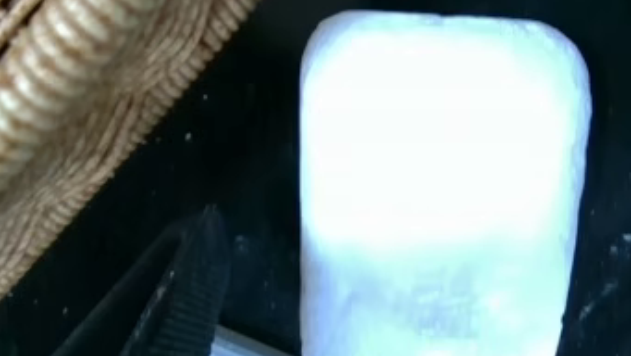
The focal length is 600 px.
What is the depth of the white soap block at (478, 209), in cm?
12.7
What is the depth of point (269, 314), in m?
0.153
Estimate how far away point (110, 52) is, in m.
0.072
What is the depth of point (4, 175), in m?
0.076
